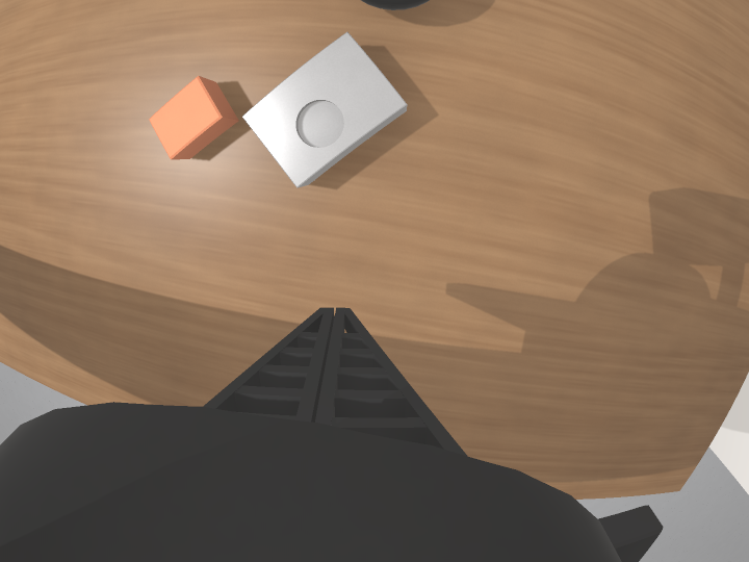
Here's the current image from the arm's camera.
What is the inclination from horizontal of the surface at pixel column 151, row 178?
0°.
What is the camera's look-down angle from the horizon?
72°.
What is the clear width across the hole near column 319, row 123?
0.9 in.
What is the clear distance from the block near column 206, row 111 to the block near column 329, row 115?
0.5 in.
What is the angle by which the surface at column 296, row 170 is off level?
0°.
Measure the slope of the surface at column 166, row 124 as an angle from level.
0°.
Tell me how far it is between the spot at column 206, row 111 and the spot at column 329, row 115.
2.5 in.
